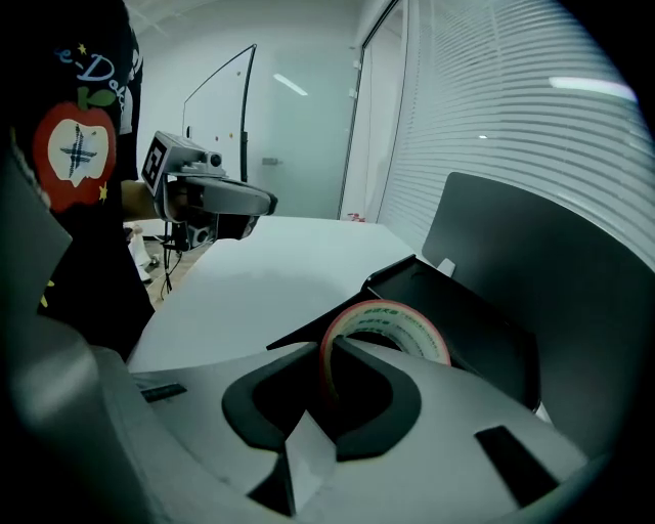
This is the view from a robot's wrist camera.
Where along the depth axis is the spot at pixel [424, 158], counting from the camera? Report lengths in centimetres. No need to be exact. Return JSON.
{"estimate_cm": 40}

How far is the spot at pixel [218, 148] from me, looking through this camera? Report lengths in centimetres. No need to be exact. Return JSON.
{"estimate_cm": 76}

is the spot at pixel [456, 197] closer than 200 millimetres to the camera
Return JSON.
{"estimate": false}

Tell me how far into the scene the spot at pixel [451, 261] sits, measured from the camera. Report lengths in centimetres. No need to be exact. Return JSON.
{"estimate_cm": 30}

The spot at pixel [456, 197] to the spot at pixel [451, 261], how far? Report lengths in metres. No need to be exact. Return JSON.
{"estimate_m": 0.15}

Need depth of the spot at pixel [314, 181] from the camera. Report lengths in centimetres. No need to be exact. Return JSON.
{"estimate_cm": 147}

